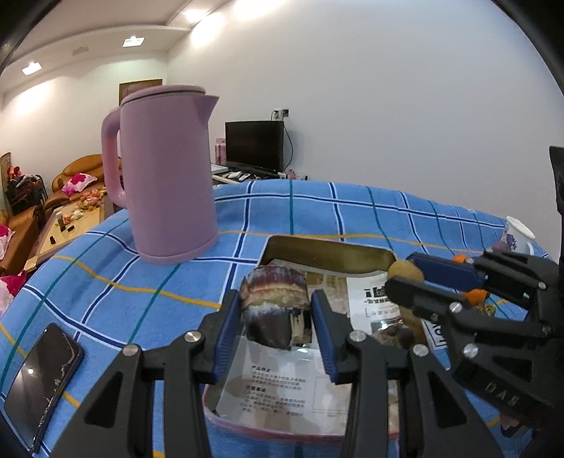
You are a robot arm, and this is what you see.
camera range to the spot at (314,178):
65.5 in
the spot at (307,218) distance from the spot at (216,66):
107.0 in
the spot at (216,66) z-depth:
75.2 in
straight-line distance the spot at (390,137) to the spot at (137,343):
59.6 in
the spot at (314,178)–the spot at (244,349) distance:
64.8 in
nearer of the spot at (241,292) and the spot at (137,343):
The spot at (241,292)
depth margin the spot at (307,218) over the spot at (244,349):
7.2 in
the spot at (390,137) distance from lens:
44.7 in
